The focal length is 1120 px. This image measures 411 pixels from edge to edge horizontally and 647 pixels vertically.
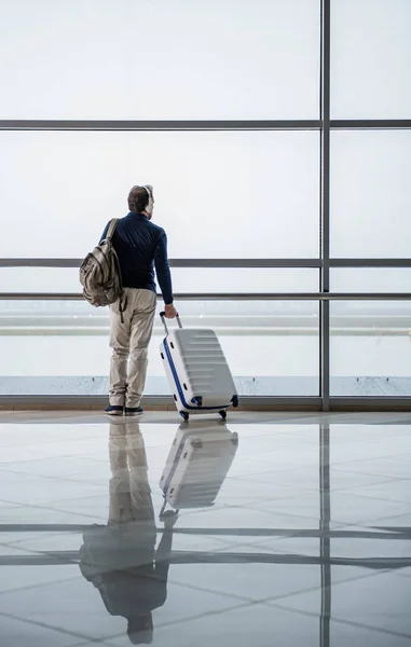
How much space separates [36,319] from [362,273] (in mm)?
2715

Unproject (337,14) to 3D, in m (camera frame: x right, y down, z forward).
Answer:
(1.06, -2.50, 9.06)

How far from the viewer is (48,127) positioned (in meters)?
9.09

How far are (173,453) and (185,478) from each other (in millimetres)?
984

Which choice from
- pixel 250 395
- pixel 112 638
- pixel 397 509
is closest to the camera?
pixel 112 638

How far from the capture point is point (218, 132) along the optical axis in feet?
30.1

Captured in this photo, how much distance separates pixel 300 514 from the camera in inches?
152

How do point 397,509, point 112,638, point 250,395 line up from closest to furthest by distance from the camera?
point 112,638 → point 397,509 → point 250,395

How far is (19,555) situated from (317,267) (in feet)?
20.0

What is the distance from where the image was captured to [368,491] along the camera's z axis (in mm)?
4434

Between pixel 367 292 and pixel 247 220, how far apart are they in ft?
4.10

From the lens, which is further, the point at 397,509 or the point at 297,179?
the point at 297,179

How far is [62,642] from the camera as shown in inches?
91.2

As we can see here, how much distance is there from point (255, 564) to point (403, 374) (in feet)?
20.8

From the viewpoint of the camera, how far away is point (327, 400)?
881cm

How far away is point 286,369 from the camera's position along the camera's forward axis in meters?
9.11

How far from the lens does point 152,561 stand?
3.10 metres

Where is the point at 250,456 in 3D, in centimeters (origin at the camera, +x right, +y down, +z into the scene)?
(23, 67, 561)

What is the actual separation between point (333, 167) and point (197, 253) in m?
1.31

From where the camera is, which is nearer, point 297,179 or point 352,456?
point 352,456

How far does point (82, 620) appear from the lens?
2482mm

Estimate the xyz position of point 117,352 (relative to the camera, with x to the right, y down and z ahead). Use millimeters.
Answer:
(-649, 210, 8227)

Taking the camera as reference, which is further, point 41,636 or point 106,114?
point 106,114
